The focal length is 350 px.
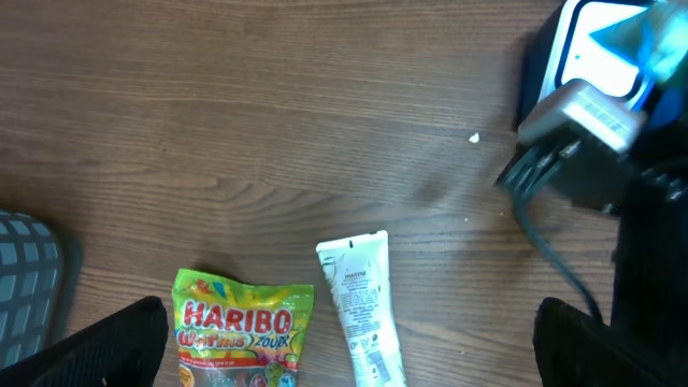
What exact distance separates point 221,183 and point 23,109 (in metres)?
0.27

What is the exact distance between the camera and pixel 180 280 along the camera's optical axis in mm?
347

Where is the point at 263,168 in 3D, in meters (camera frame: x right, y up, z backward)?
(-0.092, 0.030, -0.393)

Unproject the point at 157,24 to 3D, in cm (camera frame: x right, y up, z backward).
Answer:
(-22.7, 20.5, -41.6)

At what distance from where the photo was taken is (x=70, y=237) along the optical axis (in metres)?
0.40

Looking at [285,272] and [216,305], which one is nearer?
[216,305]

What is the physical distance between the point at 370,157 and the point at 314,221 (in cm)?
9.4

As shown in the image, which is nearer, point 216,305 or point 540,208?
point 216,305

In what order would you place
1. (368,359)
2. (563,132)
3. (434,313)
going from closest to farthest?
(563,132) < (368,359) < (434,313)

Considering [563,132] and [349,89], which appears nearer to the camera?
[563,132]

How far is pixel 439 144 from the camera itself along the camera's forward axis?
1.257ft

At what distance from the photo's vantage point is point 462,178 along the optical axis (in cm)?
37.9

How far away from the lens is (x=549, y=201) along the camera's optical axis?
0.37 metres

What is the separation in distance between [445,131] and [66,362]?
37.3 centimetres

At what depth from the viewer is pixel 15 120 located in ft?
1.37

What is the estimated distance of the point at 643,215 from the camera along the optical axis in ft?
0.62

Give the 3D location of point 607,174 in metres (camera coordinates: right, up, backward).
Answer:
(0.143, 0.011, -0.188)

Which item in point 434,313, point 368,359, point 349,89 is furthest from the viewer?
point 349,89

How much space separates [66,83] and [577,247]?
616mm

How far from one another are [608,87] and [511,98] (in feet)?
0.30

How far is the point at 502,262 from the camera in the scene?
0.37 metres

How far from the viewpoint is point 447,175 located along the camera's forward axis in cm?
38.0

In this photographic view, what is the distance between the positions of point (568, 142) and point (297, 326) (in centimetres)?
29.6
